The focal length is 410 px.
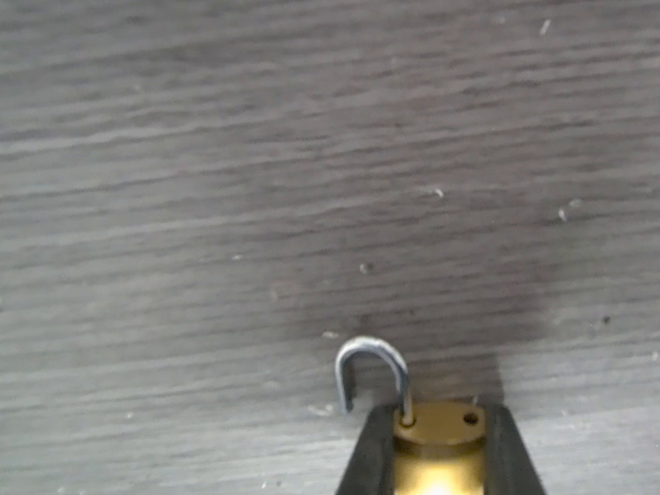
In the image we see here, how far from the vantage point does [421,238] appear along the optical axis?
0.08m

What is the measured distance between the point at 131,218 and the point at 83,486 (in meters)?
0.07

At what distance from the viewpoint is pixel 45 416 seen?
0.12 metres

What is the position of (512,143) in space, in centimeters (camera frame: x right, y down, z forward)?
(3.2, -1.7, 6.6)

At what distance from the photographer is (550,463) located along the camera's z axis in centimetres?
9.7

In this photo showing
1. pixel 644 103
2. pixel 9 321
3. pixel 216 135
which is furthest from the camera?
pixel 9 321

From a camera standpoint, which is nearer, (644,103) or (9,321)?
(644,103)

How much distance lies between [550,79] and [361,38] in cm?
3.2

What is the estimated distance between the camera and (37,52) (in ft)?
0.26

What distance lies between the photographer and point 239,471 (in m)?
0.12

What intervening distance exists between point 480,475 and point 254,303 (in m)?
0.06

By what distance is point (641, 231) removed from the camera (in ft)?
0.22

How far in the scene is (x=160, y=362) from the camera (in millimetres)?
105

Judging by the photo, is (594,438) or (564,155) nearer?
(564,155)

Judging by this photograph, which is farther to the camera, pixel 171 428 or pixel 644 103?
pixel 171 428

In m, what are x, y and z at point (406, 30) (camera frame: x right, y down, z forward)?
(0.012, -0.033, 0.062)

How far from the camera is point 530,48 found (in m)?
0.06

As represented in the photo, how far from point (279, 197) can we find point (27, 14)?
0.152 ft

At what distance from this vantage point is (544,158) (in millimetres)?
66

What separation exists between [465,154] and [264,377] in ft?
0.21

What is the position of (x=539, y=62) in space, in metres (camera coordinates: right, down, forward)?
(0.034, -0.029, 0.059)

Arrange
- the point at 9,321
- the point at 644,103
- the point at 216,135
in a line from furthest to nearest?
1. the point at 9,321
2. the point at 216,135
3. the point at 644,103

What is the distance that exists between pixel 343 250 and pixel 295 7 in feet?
0.14
